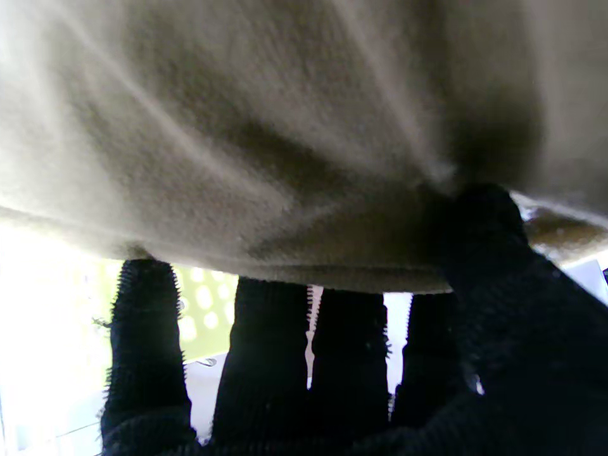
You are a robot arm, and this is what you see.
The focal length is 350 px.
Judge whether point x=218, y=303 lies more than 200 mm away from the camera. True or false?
true
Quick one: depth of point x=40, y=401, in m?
0.417 m
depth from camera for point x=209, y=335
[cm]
25.7 cm
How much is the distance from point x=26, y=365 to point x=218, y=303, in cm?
31.4 cm
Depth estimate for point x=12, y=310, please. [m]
0.435 m
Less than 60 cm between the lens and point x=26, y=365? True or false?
true
